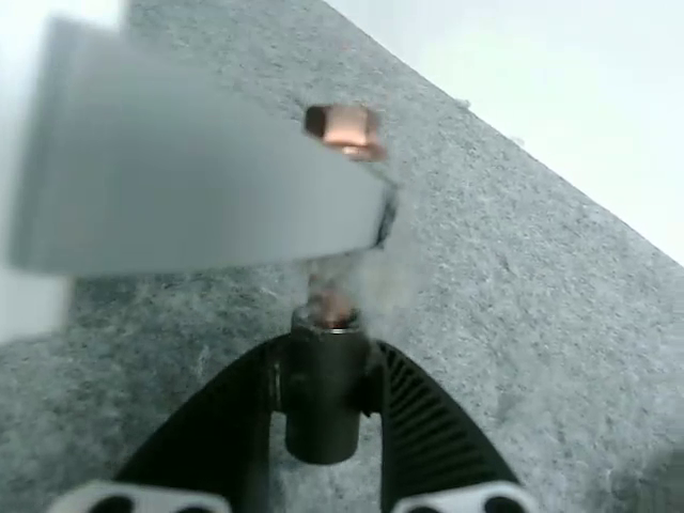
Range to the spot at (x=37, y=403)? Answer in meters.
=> It's about 0.162 m away.
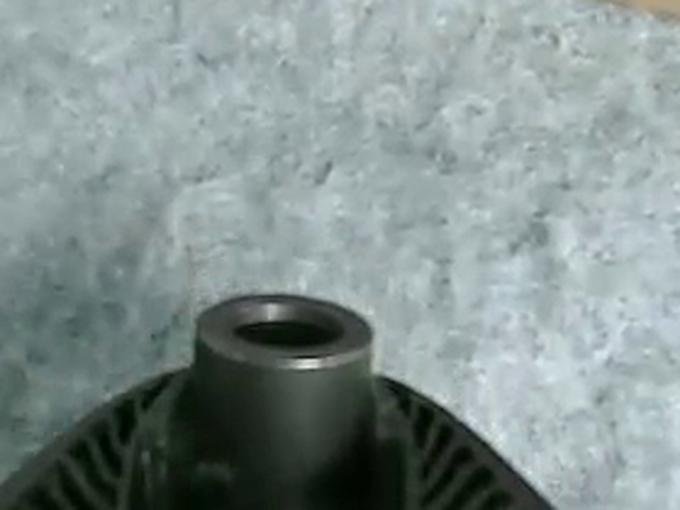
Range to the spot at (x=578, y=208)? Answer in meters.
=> It's about 0.173 m away.
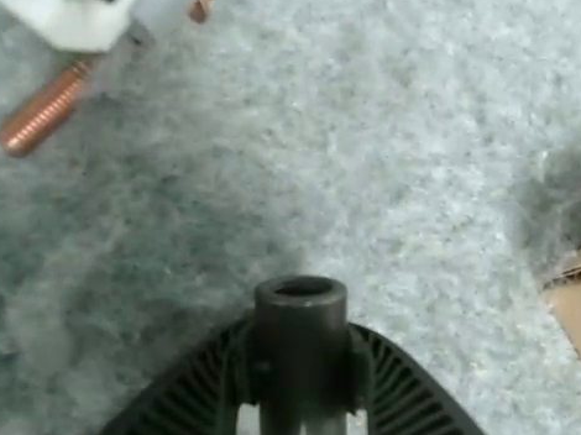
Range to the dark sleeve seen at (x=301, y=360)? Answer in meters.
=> It's about 0.108 m away.
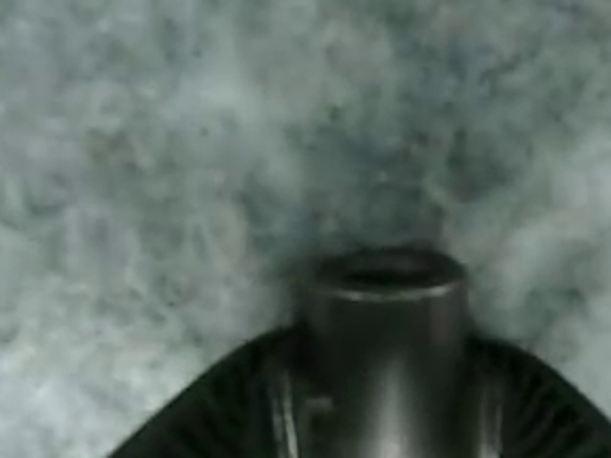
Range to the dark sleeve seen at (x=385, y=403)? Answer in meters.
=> It's about 0.107 m away.
